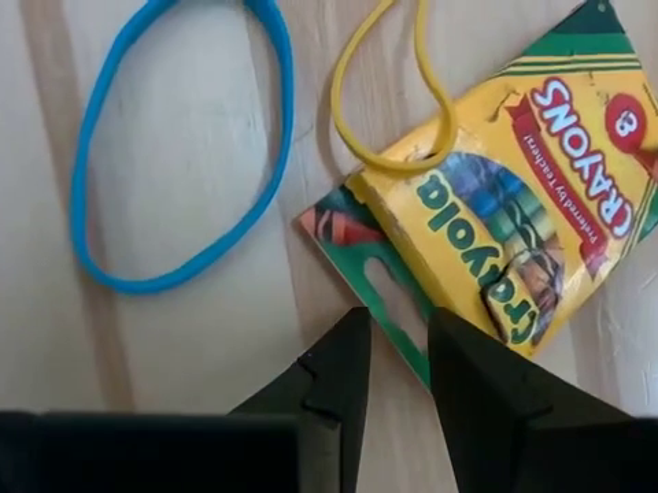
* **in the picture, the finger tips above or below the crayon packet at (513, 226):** Below
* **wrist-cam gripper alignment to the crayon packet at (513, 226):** Right 3 centimeters; up 2 centimeters
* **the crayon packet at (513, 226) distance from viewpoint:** 11 centimeters
